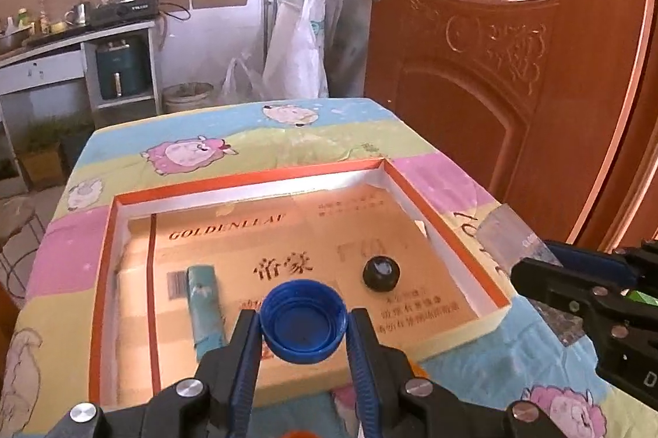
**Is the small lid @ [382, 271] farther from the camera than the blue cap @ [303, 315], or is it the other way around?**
small lid

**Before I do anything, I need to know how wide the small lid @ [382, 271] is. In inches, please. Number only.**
1.2

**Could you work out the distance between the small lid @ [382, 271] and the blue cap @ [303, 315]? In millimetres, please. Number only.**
172

